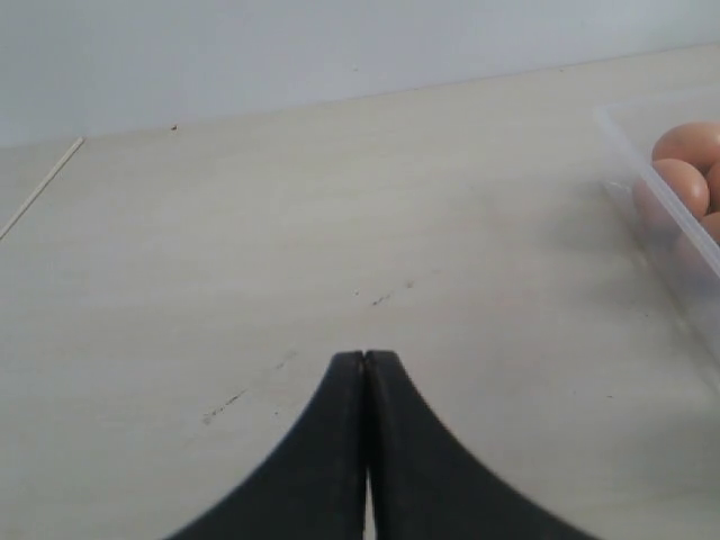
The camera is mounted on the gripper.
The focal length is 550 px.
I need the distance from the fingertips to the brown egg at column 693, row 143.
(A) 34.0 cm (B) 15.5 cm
A

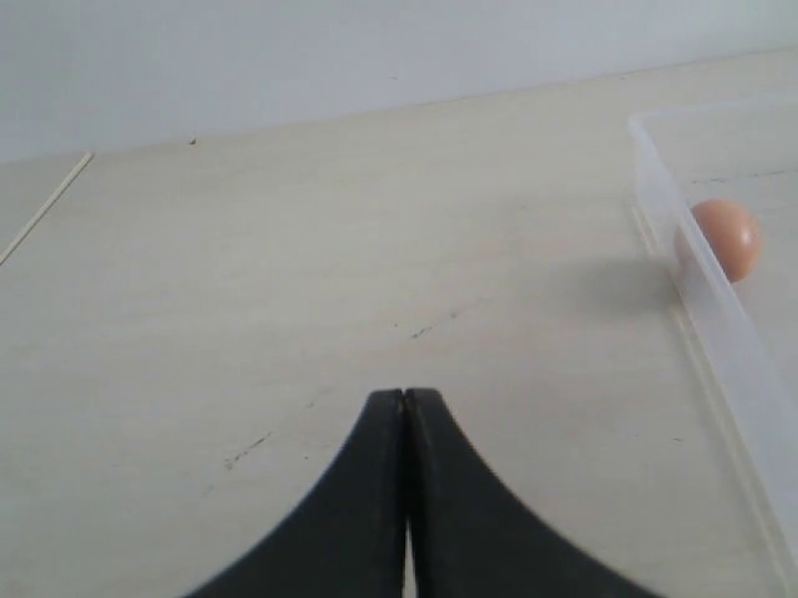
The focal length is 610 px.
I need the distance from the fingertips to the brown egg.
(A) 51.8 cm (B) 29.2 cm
B

